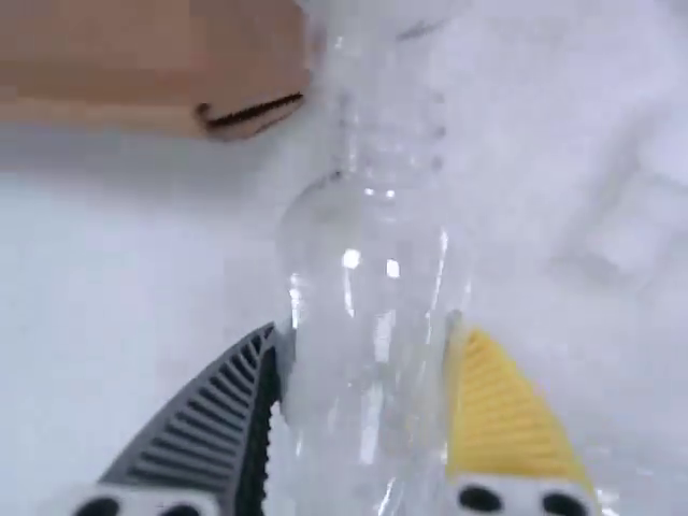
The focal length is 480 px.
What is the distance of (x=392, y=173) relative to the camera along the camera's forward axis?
12.9cm

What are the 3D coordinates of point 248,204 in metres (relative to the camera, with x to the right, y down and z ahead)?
(-0.028, -0.016, 0.144)

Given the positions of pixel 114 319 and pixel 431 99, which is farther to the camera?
pixel 114 319

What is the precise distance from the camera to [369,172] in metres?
0.13

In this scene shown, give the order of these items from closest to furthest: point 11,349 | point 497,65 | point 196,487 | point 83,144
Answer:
point 196,487, point 497,65, point 83,144, point 11,349

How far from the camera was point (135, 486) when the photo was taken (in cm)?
7.6

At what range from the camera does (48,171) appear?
0.16 metres

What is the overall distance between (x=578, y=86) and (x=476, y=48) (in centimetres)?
2.4

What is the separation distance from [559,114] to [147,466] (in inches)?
4.38

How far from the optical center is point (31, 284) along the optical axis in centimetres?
18.4

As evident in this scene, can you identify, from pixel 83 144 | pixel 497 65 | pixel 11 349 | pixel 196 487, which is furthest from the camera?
pixel 11 349

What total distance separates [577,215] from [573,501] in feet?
0.23

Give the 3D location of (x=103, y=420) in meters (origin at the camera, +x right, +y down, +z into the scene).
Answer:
(-0.101, 0.067, 0.204)

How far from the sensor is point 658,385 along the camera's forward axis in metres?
0.13

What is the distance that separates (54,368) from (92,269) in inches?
2.28

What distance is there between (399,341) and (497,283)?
0.03 meters

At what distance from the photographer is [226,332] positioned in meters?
0.17

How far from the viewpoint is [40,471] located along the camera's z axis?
232mm

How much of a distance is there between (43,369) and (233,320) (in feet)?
0.32

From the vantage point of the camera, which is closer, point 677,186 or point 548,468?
point 548,468

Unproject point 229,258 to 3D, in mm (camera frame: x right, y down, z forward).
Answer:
(-36, 0, 154)

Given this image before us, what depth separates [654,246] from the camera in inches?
4.71

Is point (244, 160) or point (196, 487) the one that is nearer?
point (196, 487)
